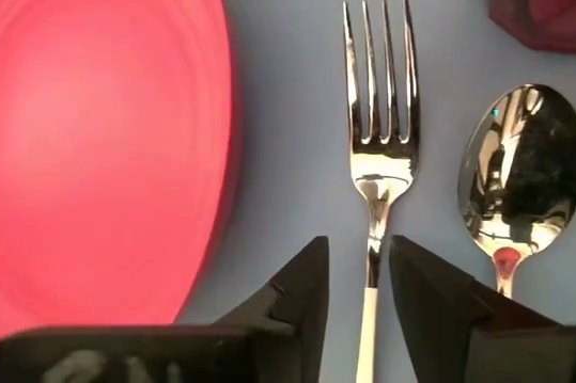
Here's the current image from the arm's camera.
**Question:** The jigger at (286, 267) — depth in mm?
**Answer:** I can't tell, because I don't see any jigger.

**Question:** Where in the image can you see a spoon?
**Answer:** (519, 180)

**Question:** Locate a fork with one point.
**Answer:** (379, 159)

